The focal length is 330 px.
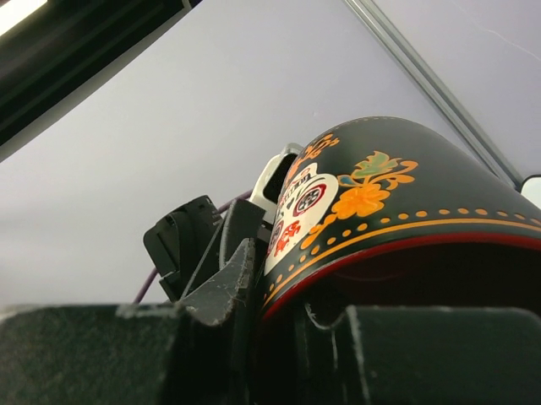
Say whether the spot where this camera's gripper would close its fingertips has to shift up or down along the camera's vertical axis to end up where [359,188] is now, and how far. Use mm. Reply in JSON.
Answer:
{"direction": "up", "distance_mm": 25}

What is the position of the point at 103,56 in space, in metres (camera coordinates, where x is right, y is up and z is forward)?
(-1.031, 0.910, 1.982)

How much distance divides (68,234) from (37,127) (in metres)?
1.651

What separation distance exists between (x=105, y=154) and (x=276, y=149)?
36.6cm

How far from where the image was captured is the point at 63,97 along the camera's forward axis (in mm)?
2009

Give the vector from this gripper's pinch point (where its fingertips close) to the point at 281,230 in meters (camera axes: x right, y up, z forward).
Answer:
(0.005, 0.011, -0.034)

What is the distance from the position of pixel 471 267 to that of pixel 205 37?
723 mm

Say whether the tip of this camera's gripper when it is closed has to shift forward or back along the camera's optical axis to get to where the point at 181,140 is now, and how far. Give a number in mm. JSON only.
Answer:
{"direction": "forward", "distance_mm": 547}

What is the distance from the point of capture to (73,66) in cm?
191.6

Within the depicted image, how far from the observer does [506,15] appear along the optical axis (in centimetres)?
46.1

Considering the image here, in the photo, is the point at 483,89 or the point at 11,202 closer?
the point at 483,89

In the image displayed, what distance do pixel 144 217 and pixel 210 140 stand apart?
0.214 m

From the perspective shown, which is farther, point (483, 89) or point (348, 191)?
point (483, 89)

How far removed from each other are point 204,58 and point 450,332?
765 mm

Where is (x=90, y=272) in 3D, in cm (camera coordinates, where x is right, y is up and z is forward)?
(-38.6, -14.0, 68.9)

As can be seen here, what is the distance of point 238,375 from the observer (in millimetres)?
73

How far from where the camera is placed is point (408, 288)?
158 mm

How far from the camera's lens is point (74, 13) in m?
1.768

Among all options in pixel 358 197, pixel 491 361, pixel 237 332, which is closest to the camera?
pixel 491 361

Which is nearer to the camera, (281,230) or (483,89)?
(281,230)

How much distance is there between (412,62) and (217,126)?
16.75 inches

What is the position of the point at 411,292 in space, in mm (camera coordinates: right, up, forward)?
(66, -41, 157)

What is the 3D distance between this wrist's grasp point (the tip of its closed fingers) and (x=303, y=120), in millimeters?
579

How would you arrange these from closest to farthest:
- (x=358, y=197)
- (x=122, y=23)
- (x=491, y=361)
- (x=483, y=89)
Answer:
1. (x=491, y=361)
2. (x=358, y=197)
3. (x=483, y=89)
4. (x=122, y=23)

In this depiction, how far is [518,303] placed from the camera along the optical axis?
0.124 metres

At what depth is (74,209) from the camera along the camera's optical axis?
697 millimetres

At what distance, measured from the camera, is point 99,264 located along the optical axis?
68.9cm
